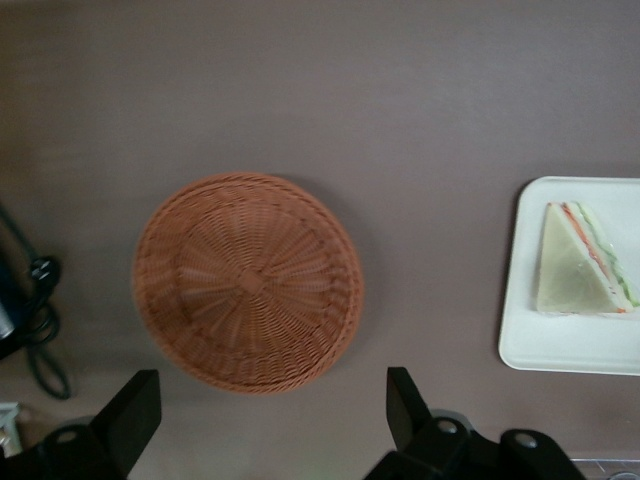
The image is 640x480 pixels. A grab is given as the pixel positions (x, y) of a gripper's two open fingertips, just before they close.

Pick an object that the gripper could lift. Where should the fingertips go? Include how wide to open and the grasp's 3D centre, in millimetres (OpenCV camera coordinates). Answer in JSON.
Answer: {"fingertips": [[24, 268], [65, 277]], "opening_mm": 61, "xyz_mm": [-391, 39, 543]}

